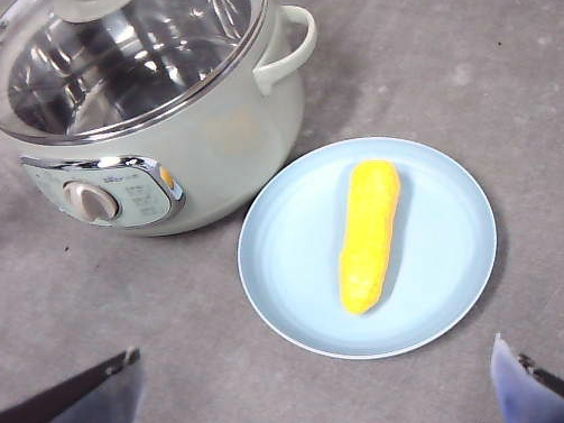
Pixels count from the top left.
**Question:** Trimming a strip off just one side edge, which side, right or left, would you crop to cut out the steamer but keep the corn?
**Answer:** Left.

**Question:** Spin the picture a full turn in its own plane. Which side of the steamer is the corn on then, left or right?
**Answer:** Right.

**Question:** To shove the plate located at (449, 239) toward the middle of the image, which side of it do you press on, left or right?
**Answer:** Right.

